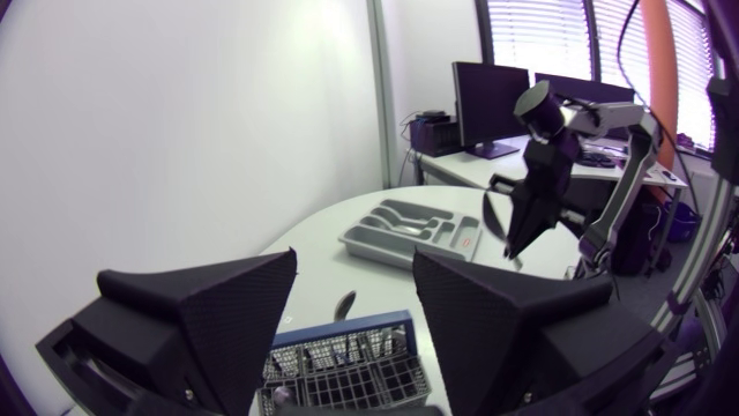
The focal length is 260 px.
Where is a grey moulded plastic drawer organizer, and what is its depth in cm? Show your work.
Position in the image: (404, 227)
Endpoints: (354, 224), (473, 249)
Apparent size = sqrt((473 - 354)^2 + (249 - 224)^2) = 122 px
Real size ≈ 35.6 cm
Depth = focal length * real size / apparent size = 260 * 35.6 / 122 = 75.9 cm
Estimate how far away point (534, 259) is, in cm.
57.7
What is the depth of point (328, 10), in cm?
99.4
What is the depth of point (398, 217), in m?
0.837
